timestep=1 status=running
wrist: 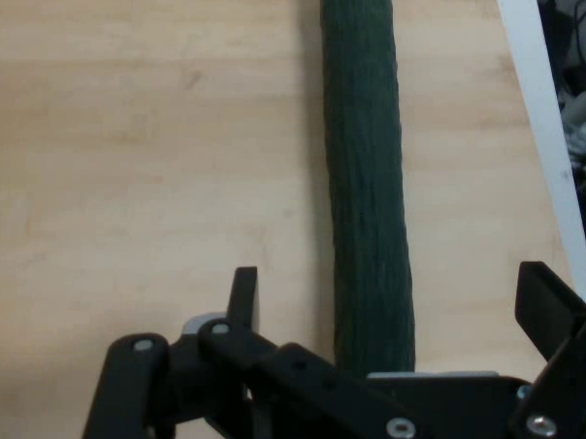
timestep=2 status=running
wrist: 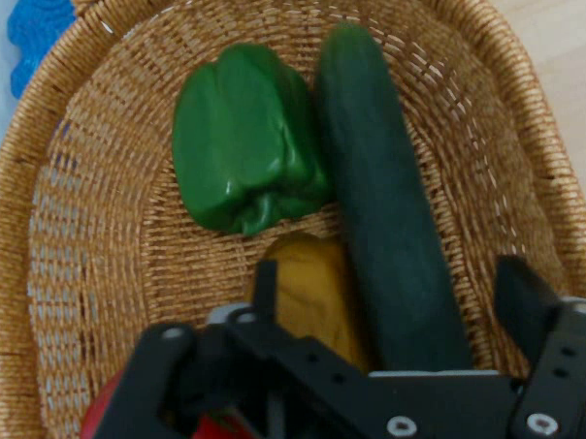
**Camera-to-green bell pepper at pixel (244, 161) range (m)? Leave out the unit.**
0.268

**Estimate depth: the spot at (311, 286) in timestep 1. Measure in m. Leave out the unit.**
0.278

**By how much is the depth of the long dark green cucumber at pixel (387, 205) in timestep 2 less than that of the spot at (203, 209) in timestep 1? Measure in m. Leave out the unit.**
0.053

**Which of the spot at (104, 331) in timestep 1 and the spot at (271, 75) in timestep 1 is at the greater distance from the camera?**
spot at (271, 75) in timestep 1

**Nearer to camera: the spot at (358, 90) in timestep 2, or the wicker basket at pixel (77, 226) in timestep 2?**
spot at (358, 90) in timestep 2

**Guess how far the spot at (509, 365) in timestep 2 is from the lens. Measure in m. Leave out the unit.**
0.257

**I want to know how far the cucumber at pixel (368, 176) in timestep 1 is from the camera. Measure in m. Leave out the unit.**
0.271

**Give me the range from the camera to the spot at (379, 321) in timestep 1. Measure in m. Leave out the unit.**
0.254

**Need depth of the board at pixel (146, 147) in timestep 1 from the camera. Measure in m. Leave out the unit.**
0.291

